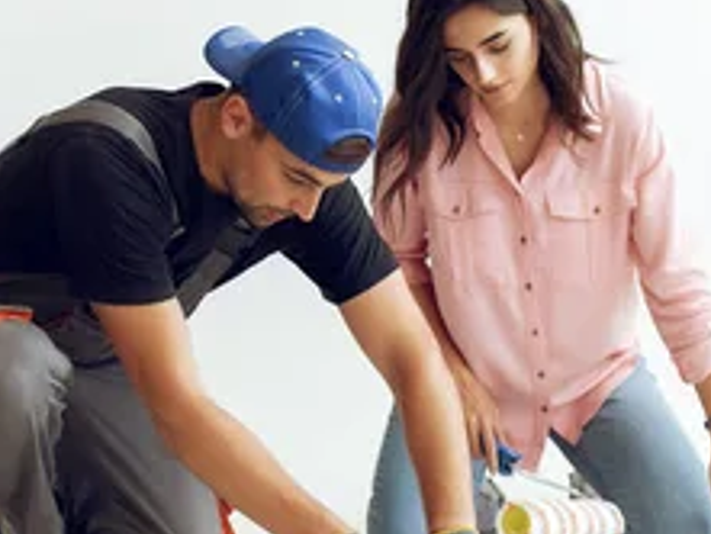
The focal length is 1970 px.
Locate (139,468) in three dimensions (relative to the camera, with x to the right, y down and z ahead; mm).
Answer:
(-344, 322, 3144)

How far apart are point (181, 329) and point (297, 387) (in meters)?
1.63

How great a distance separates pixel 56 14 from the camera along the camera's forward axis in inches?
166

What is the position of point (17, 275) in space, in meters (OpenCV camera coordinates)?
(-0.53, 0.01, 3.06)

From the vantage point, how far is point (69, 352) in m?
3.16

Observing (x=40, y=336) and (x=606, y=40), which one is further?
(x=606, y=40)

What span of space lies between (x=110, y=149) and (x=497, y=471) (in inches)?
45.3

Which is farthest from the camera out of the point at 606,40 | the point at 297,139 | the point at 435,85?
the point at 606,40

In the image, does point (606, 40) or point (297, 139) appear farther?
point (606, 40)

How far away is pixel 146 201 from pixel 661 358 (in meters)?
2.21

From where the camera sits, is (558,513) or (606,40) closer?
(558,513)

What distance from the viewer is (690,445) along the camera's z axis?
3.63 meters

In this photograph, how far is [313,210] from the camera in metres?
2.86

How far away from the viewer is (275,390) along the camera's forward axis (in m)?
4.35

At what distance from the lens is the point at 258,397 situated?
4.33 m

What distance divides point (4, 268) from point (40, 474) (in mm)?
345

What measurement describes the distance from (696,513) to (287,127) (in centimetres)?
125

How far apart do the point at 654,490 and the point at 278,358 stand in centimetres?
108

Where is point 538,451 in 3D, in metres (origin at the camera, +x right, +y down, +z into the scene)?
(0.33, 0.34, 3.65)

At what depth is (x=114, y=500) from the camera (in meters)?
3.12

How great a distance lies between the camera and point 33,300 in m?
3.07

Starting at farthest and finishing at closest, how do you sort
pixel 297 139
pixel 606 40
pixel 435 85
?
1. pixel 606 40
2. pixel 435 85
3. pixel 297 139

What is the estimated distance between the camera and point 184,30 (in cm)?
431
